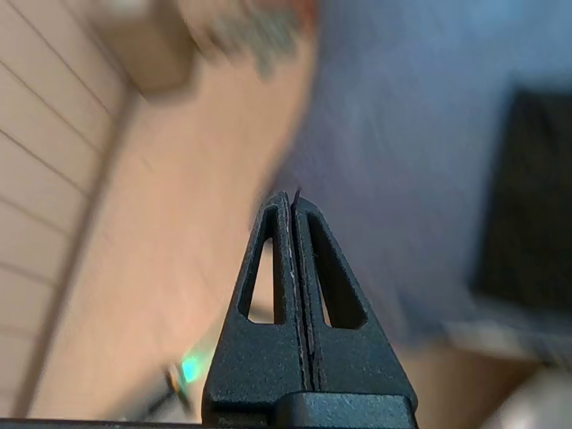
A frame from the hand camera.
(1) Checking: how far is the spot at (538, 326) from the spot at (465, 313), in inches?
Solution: ~2.0 inches
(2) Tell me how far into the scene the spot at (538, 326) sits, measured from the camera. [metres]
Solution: ~0.312 metres
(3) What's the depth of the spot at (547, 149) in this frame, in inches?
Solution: ~10.8 inches
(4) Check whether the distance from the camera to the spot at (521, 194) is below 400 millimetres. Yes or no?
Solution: yes
